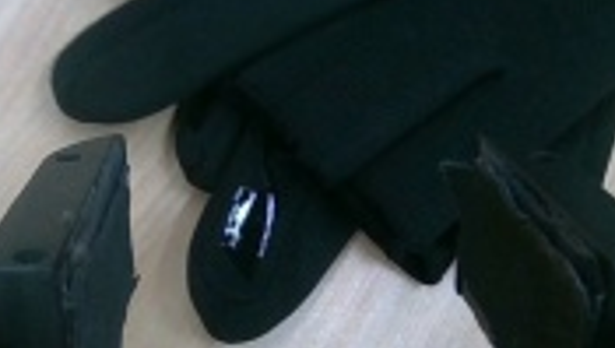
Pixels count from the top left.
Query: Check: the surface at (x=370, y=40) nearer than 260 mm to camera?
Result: yes
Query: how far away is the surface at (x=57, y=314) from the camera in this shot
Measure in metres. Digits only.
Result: 0.076
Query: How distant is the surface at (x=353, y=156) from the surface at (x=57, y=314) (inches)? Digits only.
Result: 4.0
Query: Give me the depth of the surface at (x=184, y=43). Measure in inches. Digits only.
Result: 6.6
